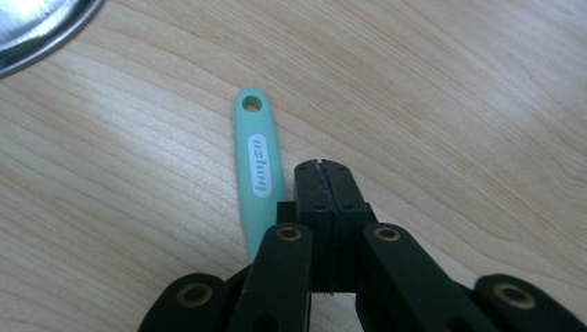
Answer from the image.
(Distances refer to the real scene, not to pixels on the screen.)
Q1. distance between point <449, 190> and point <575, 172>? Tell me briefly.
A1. Estimated: 7.1 cm.

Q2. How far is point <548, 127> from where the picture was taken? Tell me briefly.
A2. Roughly 15.2 cm.

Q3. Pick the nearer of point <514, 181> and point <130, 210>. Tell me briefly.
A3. It looks like point <130, 210> is nearer.

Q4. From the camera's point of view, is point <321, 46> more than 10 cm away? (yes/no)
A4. yes

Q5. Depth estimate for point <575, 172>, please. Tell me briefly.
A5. It's 14.6 cm away.

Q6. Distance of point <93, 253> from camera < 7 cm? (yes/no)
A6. no

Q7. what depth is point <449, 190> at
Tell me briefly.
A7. 13.2 cm from the camera.

